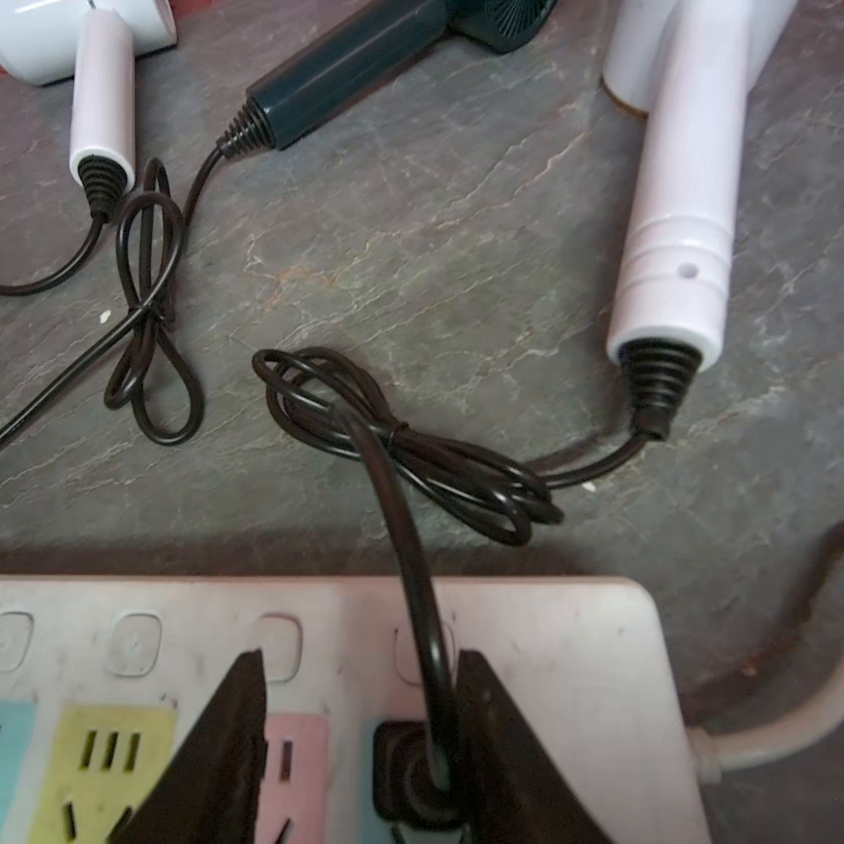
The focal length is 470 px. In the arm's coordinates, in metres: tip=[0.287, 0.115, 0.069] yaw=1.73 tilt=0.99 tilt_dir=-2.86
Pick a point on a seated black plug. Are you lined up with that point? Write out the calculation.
Seated black plug: pixel (399, 767)
Going straight down, the gripper lands at: (384, 687)
Gap right in the image ~ 0.004 m
Gap up in the image ~ -0.016 m
Image right, in the arm's axes = (cos(yaw), sin(yaw)) = (cos(1.73), sin(1.73)) = (-0.159, 0.987)
Image up, in the arm's axes = (-sin(yaw), cos(yaw)) = (-0.987, -0.159)
Move = gap right * image right + gap up * image up = 0.004 * (-0.159, 0.987) + (-0.016) * (-0.987, -0.159) = (0.015, 0.006) m
Goal = tip + move = (0.287, 0.115) + (0.015, 0.006) = (0.302, 0.121) m
Length of the move = sqrt(0.015**2 + 0.006**2) = 0.016 m
Lined up (within 0.02 m)? 0.016 < 0.02, so yes
